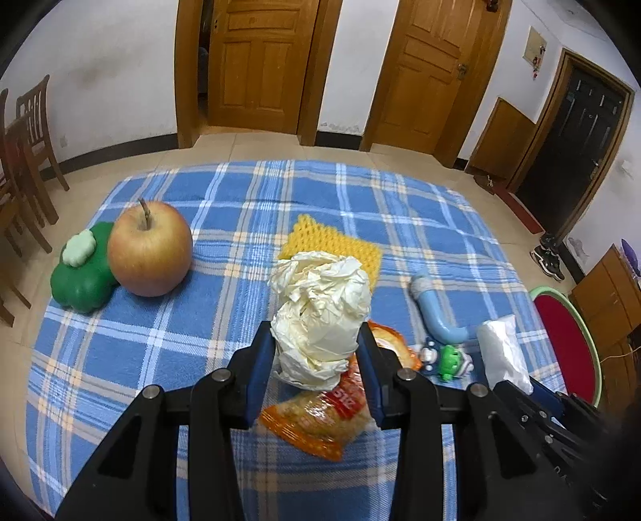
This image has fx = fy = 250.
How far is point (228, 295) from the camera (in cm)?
17.5
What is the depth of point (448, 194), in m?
0.335
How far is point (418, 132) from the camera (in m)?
1.861
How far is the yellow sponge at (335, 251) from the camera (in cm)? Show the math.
Actual size ≈ 8.0 cm
Endpoints: (289, 235), (379, 267)
Size in the image = √((379 − 289)² + (267 − 235)²) = 96 px
Depth = focal length × actual size / size in the image = 250 × 8.0 / 96 = 20.8 cm
